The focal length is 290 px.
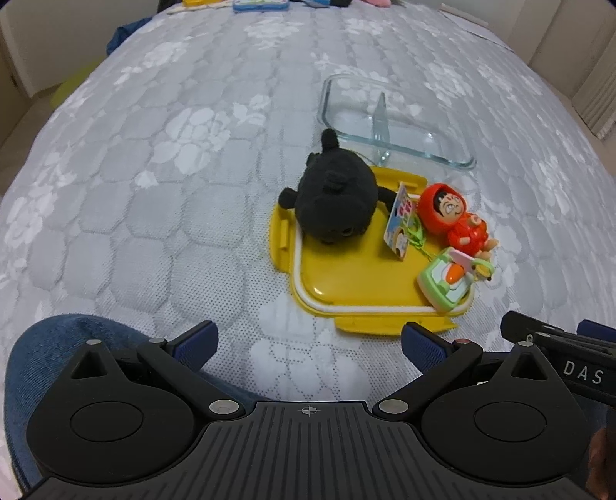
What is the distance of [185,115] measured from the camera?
1.113ft

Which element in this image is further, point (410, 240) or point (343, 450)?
point (410, 240)

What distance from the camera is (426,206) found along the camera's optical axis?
26.4 centimetres

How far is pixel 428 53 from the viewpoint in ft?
1.76

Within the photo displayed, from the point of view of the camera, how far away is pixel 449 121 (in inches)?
15.78

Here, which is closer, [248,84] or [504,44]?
[248,84]

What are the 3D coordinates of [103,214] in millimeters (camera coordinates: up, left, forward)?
(44, 229, 262)

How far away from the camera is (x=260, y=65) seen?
41.4 cm

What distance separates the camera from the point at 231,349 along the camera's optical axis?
224 millimetres

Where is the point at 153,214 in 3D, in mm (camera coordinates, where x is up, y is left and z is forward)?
(42, 161, 269)

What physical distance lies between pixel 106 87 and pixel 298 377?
22.07 inches

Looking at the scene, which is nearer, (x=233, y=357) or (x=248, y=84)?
(x=233, y=357)

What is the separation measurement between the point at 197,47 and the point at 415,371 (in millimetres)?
652

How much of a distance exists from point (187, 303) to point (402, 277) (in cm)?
19.9

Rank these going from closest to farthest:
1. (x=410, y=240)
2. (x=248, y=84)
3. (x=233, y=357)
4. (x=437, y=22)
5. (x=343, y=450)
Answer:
1. (x=343, y=450)
2. (x=233, y=357)
3. (x=410, y=240)
4. (x=248, y=84)
5. (x=437, y=22)

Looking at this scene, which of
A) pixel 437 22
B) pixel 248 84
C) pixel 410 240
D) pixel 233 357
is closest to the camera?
pixel 233 357

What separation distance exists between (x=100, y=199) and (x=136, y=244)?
0.298ft

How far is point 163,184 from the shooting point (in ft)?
0.94

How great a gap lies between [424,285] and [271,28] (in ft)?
2.05

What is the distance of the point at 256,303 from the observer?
24.3 cm

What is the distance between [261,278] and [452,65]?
2.245 feet

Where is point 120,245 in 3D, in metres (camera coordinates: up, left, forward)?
(0.009, 0.191, 0.250)

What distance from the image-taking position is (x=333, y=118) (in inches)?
14.33
